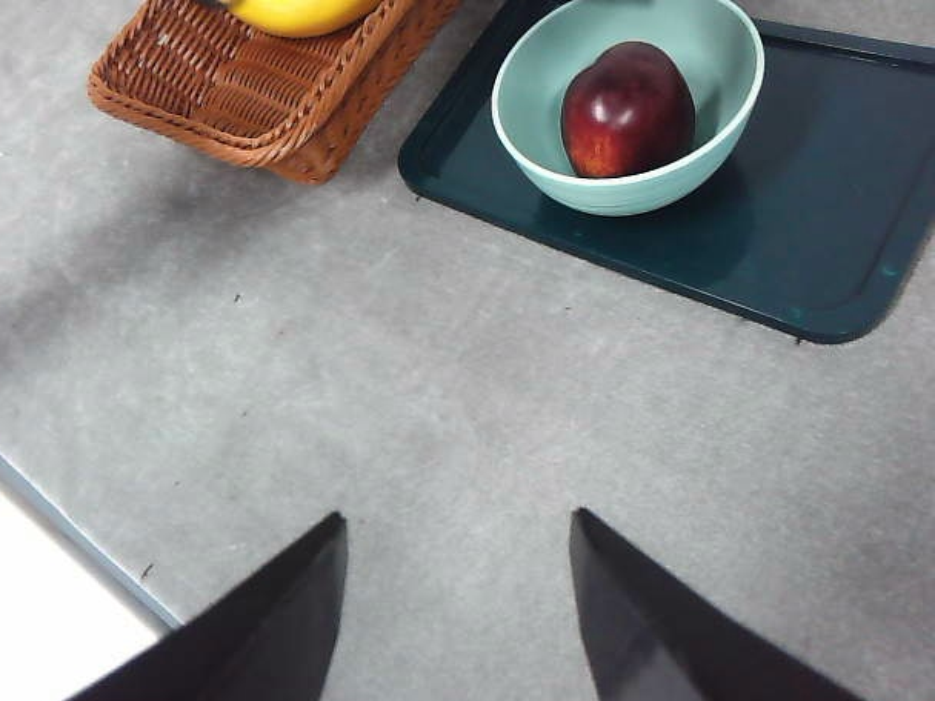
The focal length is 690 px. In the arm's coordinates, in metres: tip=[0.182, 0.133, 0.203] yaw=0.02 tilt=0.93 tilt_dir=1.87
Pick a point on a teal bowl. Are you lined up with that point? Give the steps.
Teal bowl: pixel (711, 39)
Where the gripper would land if lowered straight down: (611, 656)
Gap right in the picture ≈ 0.081 m
Gap up in the picture ≈ 0.261 m
Picture right, in the arm's axes = (cos(yaw), sin(yaw)) = (cos(0.02), sin(0.02)) = (1.000, 0.020)
Picture up, in the arm's axes = (-sin(yaw), cos(yaw)) = (-0.020, 1.000)
Move = gap right × picture right + gap up × picture up = 0.081 × (1.000, 0.020) + 0.261 × (-0.020, 1.000) = (0.076, 0.263) m
New position = tip + move = (0.182, 0.133) + (0.076, 0.263) = (0.258, 0.396) m
Distance to move = √(0.076² + 0.263²) = 0.274 m
Lined up (within 0.02 m)? 0.274 ≥ 0.02, so no
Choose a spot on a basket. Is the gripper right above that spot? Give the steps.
Basket: pixel (252, 108)
Where the gripper would land if lowered straight down: (611, 656)
Gap right in the picture ≈ -0.197 m
Gap up in the picture ≈ 0.343 m
Picture right, in the arm's axes = (cos(yaw), sin(yaw)) = (cos(0.02), sin(0.02)) = (1.000, 0.020)
Picture up, in the arm's axes = (-sin(yaw), cos(yaw)) = (-0.020, 1.000)
Move = gap right × picture right + gap up × picture up = -0.197 × (1.000, 0.020) + 0.343 × (-0.020, 1.000) = (-0.204, 0.339) m
New position = tip + move = (0.182, 0.133) + (-0.204, 0.339) = (-0.022, 0.472) m
Distance to move = √((-0.204)² + 0.339²) = 0.396 m
Lined up (within 0.02 m)? 0.396 ≥ 0.02, so no
